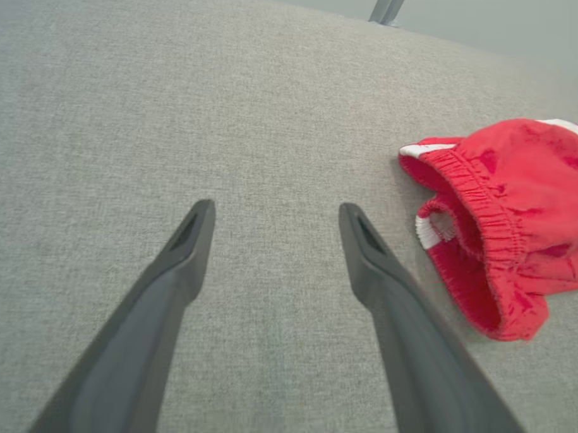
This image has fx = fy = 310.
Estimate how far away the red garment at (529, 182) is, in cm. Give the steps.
Physical size ≈ 11.8 cm
Edge pixels: (510, 121), (564, 291)
Apparent size = √((564 - 510)² + (291 - 121)²) = 178 px
Distance from the camera = focal length × physical size / apparent size = 310 × 11.8 / 178 = 20.6 cm
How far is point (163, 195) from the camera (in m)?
0.178
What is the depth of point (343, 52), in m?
0.298
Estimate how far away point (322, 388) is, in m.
0.147
